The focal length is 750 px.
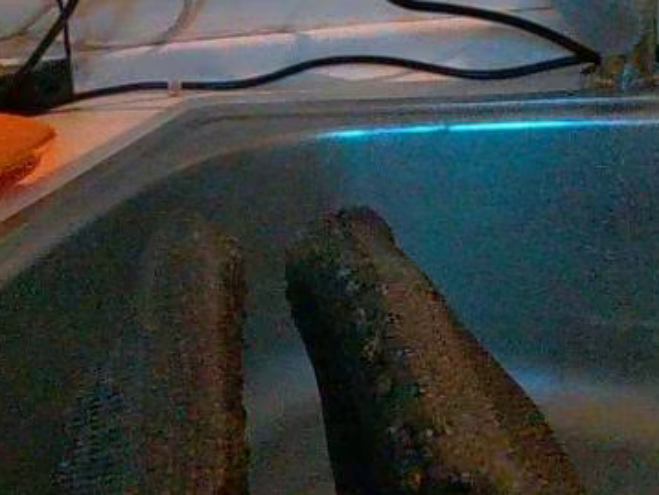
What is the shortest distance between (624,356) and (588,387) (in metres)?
0.025

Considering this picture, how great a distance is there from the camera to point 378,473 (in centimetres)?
6.8

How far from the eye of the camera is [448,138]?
1.317 ft

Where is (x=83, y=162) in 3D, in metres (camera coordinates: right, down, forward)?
(-0.138, -0.047, 0.403)

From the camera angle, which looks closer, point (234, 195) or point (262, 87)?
point (234, 195)

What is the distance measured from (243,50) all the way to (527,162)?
21.6 cm

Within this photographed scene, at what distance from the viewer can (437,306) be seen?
0.262ft

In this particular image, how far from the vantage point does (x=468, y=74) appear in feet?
1.485

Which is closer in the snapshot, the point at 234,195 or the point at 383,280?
the point at 383,280

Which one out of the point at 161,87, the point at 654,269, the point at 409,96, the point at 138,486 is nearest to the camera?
the point at 138,486

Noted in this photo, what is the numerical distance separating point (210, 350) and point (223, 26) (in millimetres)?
477

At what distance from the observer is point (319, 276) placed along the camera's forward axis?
0.290ft

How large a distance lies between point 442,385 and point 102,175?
34.2 centimetres

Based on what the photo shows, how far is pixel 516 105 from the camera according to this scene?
40.1cm

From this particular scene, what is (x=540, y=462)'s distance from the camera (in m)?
0.066

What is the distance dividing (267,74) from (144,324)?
0.447m

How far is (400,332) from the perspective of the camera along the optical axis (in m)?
0.075

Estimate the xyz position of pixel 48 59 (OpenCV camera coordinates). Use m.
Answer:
(-0.216, -0.145, 0.541)

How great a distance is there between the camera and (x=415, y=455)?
0.215 feet

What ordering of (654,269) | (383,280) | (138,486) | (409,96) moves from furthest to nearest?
1. (409,96)
2. (654,269)
3. (383,280)
4. (138,486)

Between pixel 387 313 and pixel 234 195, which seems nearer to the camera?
pixel 387 313

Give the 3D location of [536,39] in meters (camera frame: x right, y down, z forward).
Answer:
(0.119, -0.121, 0.440)

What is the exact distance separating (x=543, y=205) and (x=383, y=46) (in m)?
0.150
